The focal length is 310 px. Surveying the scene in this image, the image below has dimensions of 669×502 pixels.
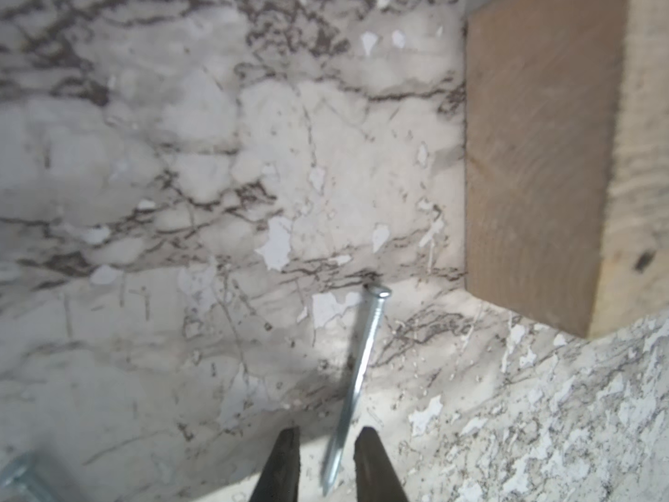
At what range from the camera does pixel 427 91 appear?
91 millimetres

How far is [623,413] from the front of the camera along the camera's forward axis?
18.1cm

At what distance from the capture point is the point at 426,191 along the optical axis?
0.10 meters

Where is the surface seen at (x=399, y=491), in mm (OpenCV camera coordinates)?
(14, 50, 68)

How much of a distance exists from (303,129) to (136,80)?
3.6cm

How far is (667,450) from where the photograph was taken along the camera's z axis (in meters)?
0.22

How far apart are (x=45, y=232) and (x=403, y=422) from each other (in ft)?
0.38

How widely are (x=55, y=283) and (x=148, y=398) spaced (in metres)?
0.03

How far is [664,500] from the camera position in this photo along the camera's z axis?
0.24m

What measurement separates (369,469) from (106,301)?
0.237 feet

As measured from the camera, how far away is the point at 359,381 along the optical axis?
9.9 cm

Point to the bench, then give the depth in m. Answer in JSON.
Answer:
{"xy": [65, 175], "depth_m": 0.061}

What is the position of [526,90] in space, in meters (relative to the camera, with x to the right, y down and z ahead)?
(0.047, -0.037, 0.080)

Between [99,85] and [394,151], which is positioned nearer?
[99,85]

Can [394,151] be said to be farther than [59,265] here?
Yes

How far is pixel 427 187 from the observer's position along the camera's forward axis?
0.10 m

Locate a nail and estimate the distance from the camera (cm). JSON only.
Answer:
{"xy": [361, 363], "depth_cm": 9.8}

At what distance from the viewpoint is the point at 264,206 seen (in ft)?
0.26
